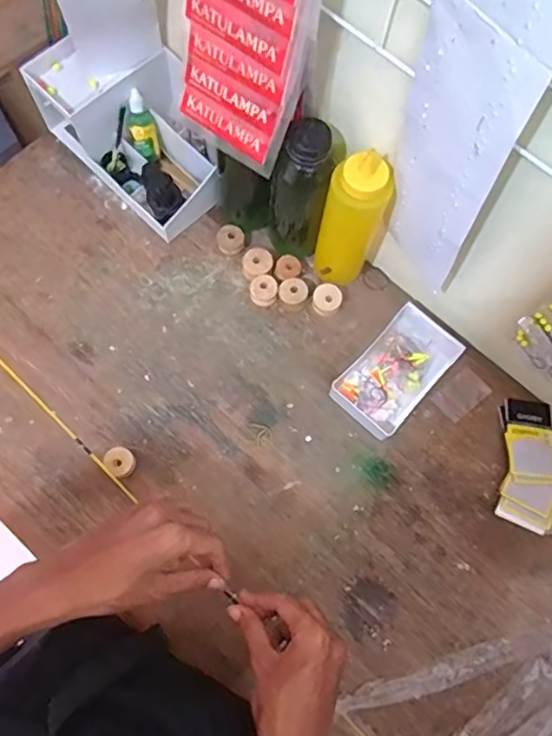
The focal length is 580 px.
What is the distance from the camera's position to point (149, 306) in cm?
68.3

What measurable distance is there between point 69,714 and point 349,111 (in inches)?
21.22

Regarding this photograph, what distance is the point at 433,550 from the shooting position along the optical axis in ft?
2.013

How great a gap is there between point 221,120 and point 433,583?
508 mm

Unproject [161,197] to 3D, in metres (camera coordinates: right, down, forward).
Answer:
(-0.130, -0.193, 0.658)

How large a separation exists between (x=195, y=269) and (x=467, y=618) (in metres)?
0.485

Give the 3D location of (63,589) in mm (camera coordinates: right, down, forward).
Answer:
(-151, 158, 414)

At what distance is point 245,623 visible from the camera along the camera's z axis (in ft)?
1.597

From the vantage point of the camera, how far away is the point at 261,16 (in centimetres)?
44.0

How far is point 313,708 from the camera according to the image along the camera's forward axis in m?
0.418

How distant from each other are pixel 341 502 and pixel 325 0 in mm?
466

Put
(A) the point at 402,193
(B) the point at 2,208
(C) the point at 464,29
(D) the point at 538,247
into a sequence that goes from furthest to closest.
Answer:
(B) the point at 2,208, (A) the point at 402,193, (D) the point at 538,247, (C) the point at 464,29

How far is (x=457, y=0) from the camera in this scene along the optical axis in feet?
1.186

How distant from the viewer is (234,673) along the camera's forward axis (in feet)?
1.894

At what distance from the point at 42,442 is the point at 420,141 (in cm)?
48.4

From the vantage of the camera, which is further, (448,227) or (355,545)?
(355,545)

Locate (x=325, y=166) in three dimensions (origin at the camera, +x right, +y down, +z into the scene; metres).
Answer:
(0.047, -0.194, 0.559)

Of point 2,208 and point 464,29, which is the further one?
point 2,208

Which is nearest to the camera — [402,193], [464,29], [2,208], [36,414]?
[464,29]

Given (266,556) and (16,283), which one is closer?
(266,556)

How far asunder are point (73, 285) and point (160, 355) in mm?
136

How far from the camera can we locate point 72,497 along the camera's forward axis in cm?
62.0

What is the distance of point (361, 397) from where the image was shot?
64.8 centimetres
